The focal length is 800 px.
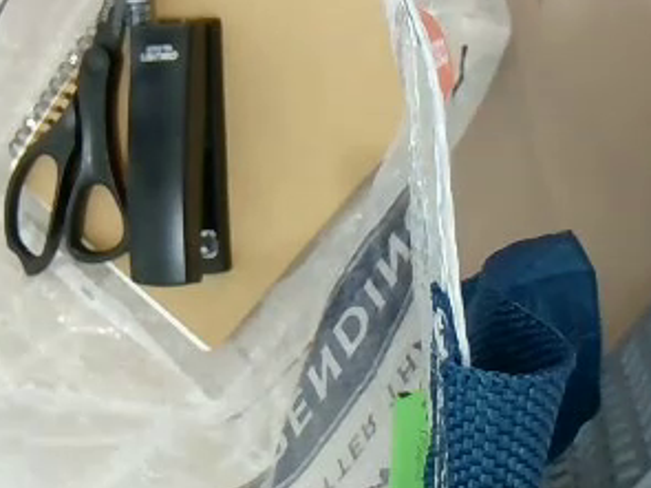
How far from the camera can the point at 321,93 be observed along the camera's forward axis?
1.048 feet

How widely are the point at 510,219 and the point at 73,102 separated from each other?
198 millimetres

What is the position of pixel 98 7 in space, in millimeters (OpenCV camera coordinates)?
(-98, -101, 324)

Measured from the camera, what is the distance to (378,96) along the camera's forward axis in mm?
317

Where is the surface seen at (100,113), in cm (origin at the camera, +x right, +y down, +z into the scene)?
(-9.3, -5.3, 31.8)

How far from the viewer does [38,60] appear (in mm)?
329

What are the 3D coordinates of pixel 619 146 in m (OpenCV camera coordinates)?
(0.130, -0.044, 0.339)

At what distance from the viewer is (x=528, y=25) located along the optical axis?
1.103ft

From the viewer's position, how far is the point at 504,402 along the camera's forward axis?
0.099 meters

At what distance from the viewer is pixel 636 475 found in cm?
25.1

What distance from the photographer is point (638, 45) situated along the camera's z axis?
12.96 inches

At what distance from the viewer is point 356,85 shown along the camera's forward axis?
31.7 centimetres

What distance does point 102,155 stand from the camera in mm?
322
